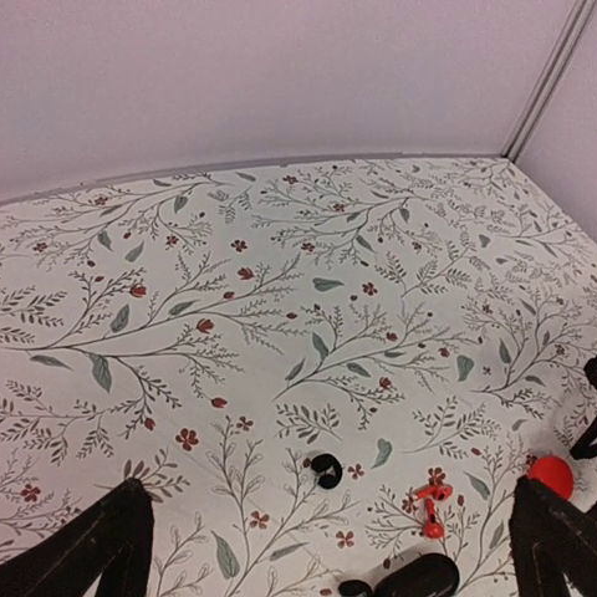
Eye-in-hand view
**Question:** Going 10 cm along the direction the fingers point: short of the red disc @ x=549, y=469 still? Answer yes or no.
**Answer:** yes

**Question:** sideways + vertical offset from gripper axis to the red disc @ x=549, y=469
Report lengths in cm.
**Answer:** Shift 19.2 cm right and 19.2 cm down.

